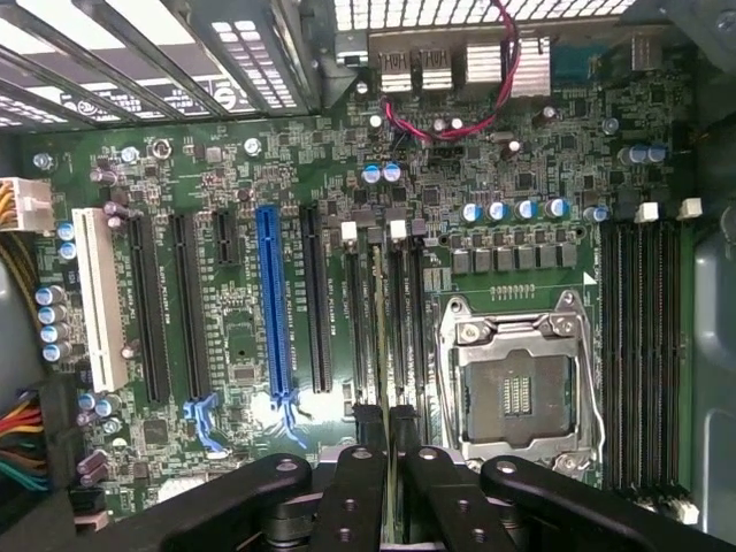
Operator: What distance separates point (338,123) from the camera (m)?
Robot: 0.215 metres
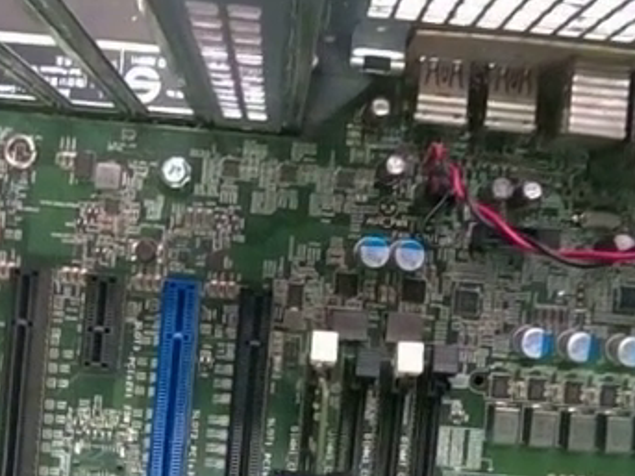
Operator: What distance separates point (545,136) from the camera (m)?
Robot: 0.193 metres
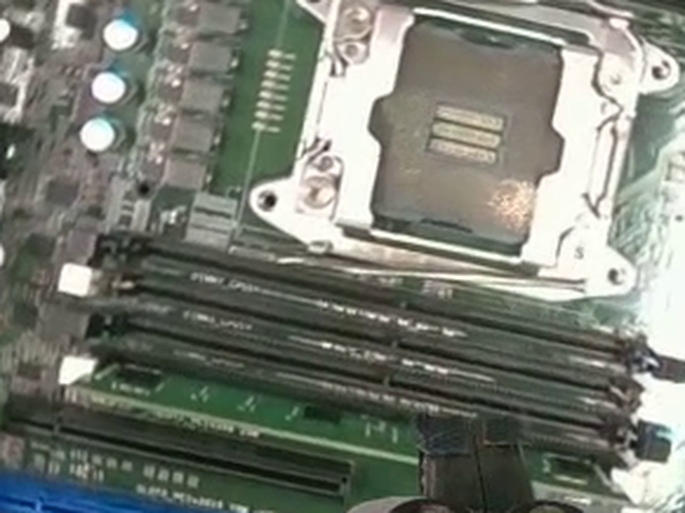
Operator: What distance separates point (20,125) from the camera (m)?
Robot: 0.251 metres
